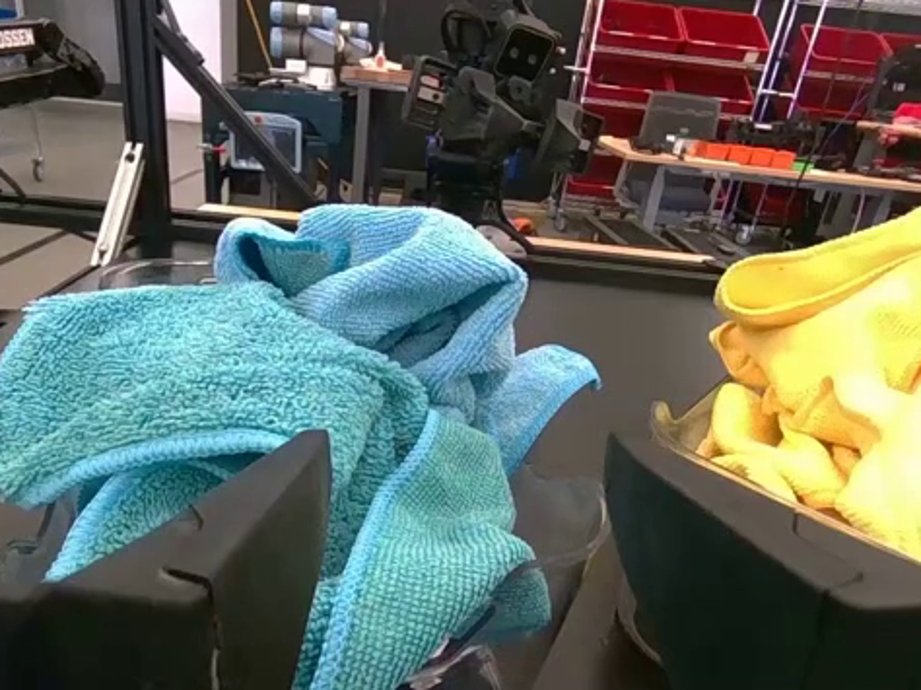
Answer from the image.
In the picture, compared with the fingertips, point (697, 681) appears lower.
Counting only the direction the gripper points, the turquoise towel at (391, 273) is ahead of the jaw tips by 11.9 cm.
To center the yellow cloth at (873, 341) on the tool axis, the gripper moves 18.5 cm right and 3.5 cm down.
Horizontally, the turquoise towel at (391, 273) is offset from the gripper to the left.
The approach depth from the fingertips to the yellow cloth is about 15.4 cm.
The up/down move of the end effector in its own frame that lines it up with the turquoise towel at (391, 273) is 0.3 cm up.
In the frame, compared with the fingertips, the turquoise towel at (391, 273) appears higher.
